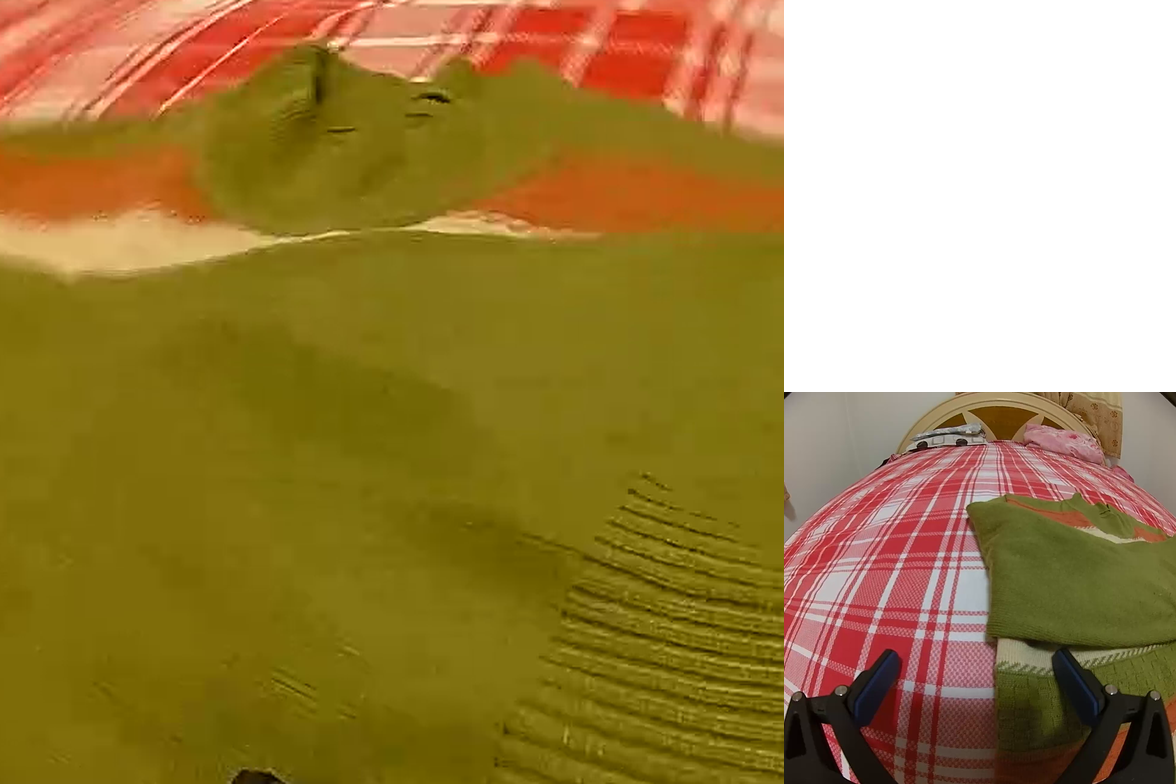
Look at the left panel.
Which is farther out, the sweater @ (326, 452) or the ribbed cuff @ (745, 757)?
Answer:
the sweater
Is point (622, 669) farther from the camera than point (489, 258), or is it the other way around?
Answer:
point (489, 258)
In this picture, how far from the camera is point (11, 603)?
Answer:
around 13.7 cm
